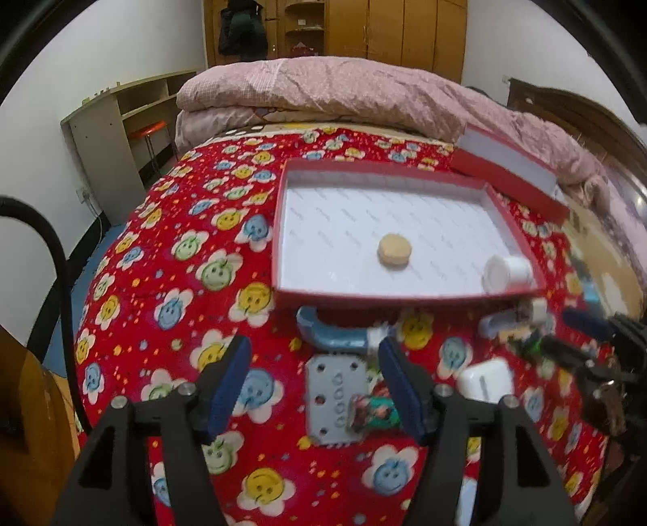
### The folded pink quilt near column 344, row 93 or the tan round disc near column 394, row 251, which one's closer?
The tan round disc, I think.

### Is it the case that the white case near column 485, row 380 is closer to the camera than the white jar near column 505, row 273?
yes

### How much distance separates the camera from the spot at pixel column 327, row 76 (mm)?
Estimated at 551 mm.

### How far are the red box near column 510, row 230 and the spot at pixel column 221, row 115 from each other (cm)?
Roughly 71.6 cm in a straight line.

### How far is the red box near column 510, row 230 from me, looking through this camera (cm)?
23.3 cm, roughly.

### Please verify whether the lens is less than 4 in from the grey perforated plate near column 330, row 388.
no

